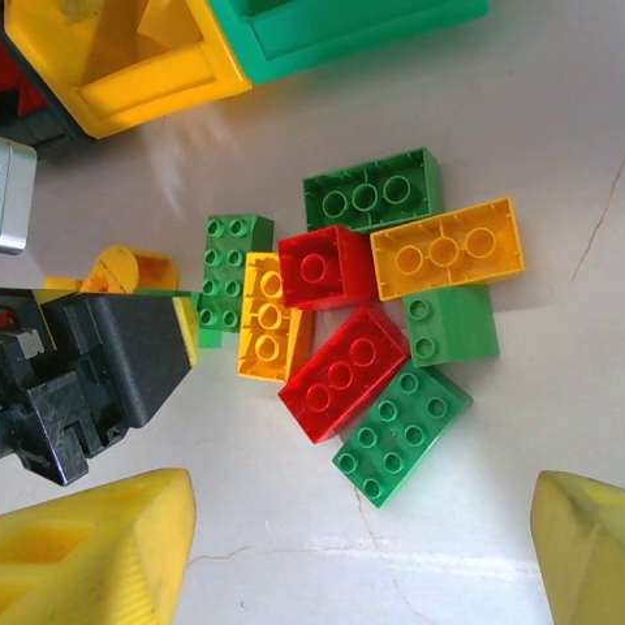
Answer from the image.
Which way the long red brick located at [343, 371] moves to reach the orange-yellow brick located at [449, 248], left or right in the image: right.
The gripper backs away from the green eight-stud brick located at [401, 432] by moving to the left.
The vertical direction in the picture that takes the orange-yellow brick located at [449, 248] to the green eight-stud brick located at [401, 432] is down.
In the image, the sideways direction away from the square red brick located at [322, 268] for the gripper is right.
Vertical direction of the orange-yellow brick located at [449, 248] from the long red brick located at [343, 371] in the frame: up
